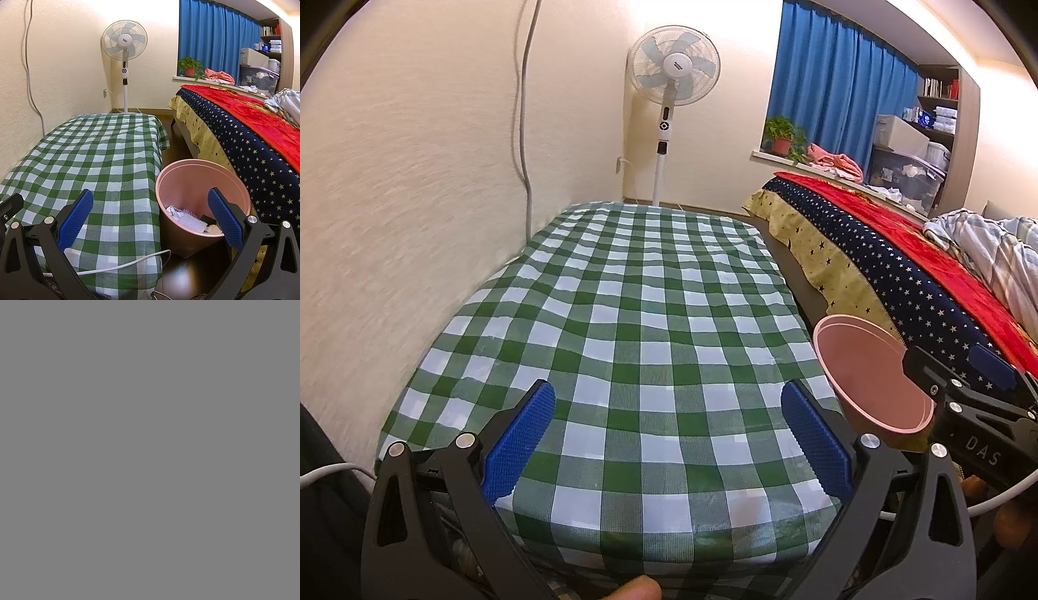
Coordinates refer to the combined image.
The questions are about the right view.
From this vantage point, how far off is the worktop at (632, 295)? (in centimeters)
38.1cm
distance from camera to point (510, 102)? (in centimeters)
29.3cm
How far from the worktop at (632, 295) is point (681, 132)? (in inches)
55.6in
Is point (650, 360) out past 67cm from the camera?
no
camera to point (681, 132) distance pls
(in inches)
55.7in
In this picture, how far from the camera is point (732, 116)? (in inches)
53.6in
